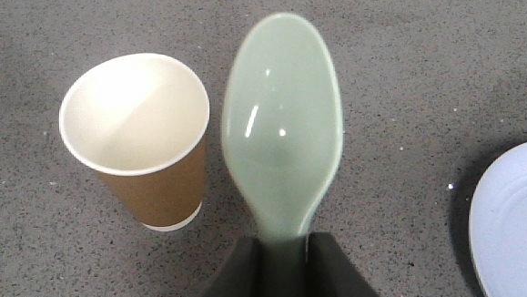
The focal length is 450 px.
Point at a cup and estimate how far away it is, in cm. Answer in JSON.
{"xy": [141, 136], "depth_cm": 33.5}
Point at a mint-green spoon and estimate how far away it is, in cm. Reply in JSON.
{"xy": [283, 128], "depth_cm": 12.5}
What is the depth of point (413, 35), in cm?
49.9
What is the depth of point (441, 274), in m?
0.36
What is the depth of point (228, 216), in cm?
37.6
